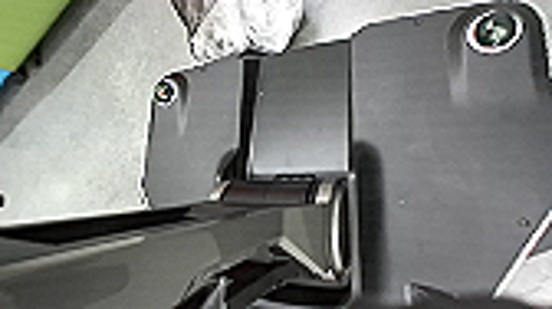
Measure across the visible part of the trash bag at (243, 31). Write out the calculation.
Real span: about 24.6 cm
Endpoints: (188, 31), (294, 31)
Apparent span = 294 - 188 = 106 px
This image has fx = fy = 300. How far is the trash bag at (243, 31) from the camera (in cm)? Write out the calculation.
Depth = focal length * real span / apparent span = 300 * 24.6 / 106 = 69.6 cm
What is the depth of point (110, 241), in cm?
15.2
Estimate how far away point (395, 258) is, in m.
0.369
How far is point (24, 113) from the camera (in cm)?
138.4
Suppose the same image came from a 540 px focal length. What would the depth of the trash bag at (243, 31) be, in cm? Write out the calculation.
Depth = focal length * real span / apparent span = 540 * 24.6 / 106 = 125.3 cm
